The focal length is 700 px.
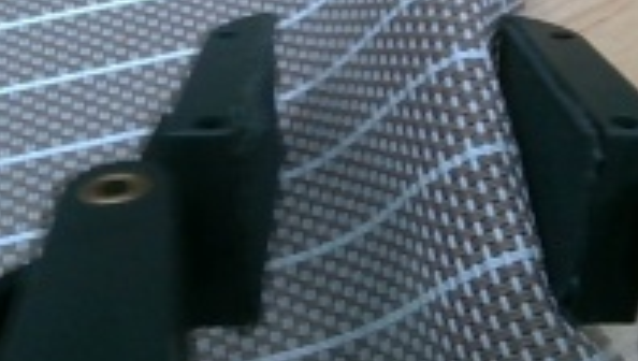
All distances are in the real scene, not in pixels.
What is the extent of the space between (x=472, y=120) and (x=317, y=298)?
0.102ft

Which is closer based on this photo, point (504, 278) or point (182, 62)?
point (504, 278)

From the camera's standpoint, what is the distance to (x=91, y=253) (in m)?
0.07

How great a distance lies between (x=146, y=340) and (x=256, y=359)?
0.04m

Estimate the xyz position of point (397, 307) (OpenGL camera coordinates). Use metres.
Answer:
(0.010, -0.016, -0.091)

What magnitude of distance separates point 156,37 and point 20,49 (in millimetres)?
23

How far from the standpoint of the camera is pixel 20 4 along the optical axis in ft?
0.39

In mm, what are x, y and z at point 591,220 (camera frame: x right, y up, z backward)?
(30, -4, -76)

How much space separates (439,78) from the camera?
9.2 cm

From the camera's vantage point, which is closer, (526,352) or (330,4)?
(526,352)

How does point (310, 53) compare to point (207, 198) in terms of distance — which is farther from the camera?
point (310, 53)

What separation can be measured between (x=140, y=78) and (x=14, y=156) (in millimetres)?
21

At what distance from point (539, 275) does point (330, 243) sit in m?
0.03

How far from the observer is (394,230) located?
0.305 ft

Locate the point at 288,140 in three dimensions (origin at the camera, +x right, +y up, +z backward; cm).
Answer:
(-0.4, 0.6, -10.3)

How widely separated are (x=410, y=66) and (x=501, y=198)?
0.87 inches

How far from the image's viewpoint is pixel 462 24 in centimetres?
9.3

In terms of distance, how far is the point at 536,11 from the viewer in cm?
12.0

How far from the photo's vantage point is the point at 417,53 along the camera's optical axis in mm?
95

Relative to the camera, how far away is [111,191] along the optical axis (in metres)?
0.07

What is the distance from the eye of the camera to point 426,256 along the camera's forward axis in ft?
0.29
